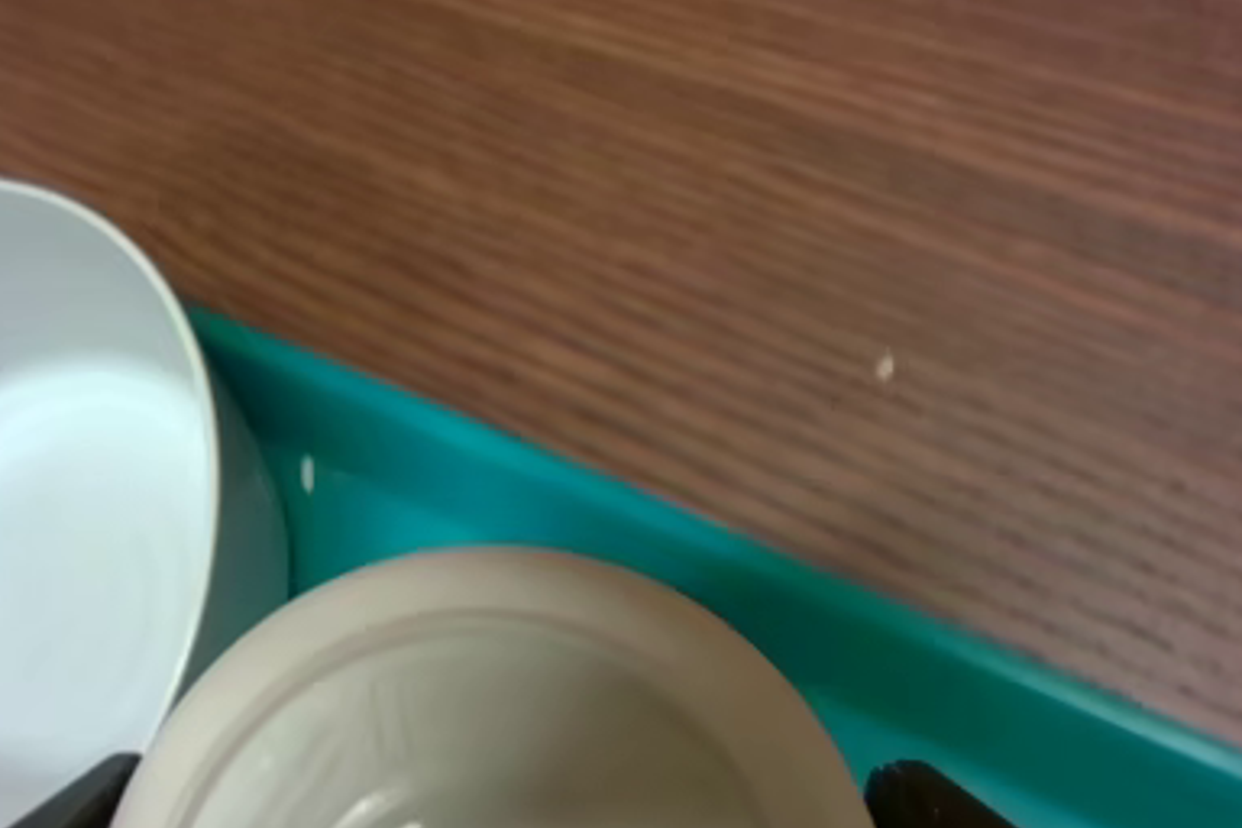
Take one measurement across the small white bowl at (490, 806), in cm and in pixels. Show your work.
Actual size ≈ 5.2 cm
Edges: (134, 784), (852, 784)
Size in the image = 852 - 134 = 718 px
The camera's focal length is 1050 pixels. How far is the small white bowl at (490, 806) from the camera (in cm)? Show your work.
Depth = focal length * actual size / size in the image = 1050 * 5.2 / 718 = 7.6 cm
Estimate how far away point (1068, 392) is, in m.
0.158
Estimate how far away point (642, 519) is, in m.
0.152
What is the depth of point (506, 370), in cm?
18.3
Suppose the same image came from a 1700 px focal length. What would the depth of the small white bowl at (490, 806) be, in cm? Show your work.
Depth = focal length * actual size / size in the image = 1700 * 5.2 / 718 = 12.3 cm
